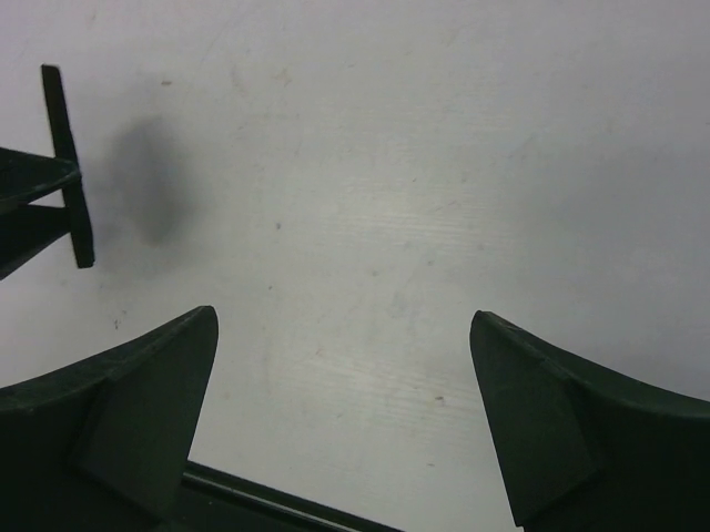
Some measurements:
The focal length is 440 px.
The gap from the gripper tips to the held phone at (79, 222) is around 25.6 cm.
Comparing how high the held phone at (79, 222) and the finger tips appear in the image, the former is higher.
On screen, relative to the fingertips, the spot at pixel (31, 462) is lower.
